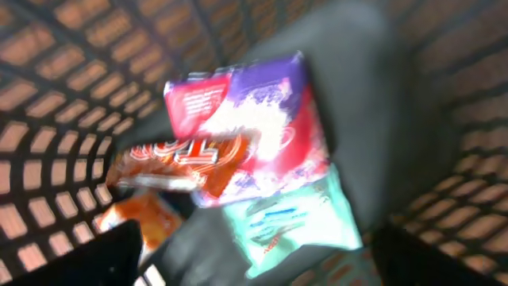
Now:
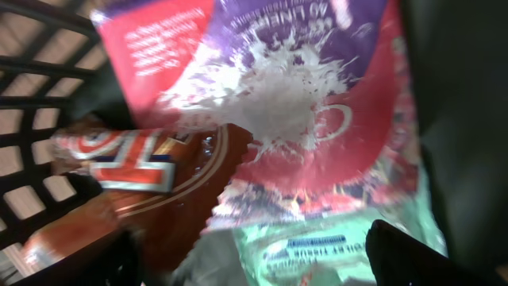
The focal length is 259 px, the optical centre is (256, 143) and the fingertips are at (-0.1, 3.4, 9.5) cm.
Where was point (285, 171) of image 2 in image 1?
[264, 163]
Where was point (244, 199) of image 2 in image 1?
[241, 181]
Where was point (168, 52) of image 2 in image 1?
[206, 105]
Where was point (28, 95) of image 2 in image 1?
[104, 130]
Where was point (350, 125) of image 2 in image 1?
[294, 136]
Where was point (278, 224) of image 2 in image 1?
[256, 202]
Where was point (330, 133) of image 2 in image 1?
[286, 141]
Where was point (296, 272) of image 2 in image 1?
[270, 234]
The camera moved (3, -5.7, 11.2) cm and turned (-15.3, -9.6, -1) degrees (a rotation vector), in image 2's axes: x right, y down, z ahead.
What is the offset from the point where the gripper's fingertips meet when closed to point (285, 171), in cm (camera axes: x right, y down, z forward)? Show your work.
Same point in image 1: (264, 163)
Lens distortion: small
Without the rotation = (264, 163) rotated by (15.3, 9.6, 1) degrees = (309, 93)
Parallax in y = 93 - 171 = -78 px
Pixels from centre = 93 - 143 = -50 px
Depth = (focal length * move down - pixels from centre * move ahead) / parallax = (259 * (-5.7) - (-50) * 11.2) / (-78) = (-1476.3 - (-560)) / (-78) = -916.3 / (-78) = 11.7 cm
Right of the camera = (x - centre x) * depth / focal length = (285 - 256) * 11.7 / 259 = 1.3 cm
Down from the camera = (y - centre y) * depth / focal length = (171 - 143) * 11.7 / 259 = 1.3 cm
From the fingertips = (right, down, depth) - fingertips = (1.3, 1.3, 11.7) - (-0.1, 3.4, 9.5) = (1.4, -2.1, 2.2) cm
Between the fingers? no
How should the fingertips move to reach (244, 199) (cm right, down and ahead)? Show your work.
Same point in image 1: (241, 181)
Lens distortion: small
Without the rotation = (241, 181) rotated by (15.3, 9.6, 1) degrees = (285, 111)
Parallax in y = 111 - 199 = -88 px
Pixels from centre = 111 - 143 = -32 px
Depth = (focal length * move down - pixels from centre * move ahead) / parallax = (259 * (-5.7) - (-32) * 11.2) / (-88) = (-1476.3 - (-358.4)) / (-88) = -1117.9 / (-88) = 12.7 cm
Right of the camera = (x - centre x) * depth / focal length = (244 - 256) * 12.7 / 259 = -0.6 cm
Down from the camera = (y - centre y) * depth / focal length = (199 - 143) * 12.7 / 259 = 2.7 cm
From the fingertips = (right, down, depth) - fingertips = (-0.6, 2.7, 12.7) - (-0.1, 3.4, 9.5) = (-0.5, -0.7, 3.2) cm
Between the fingers? no
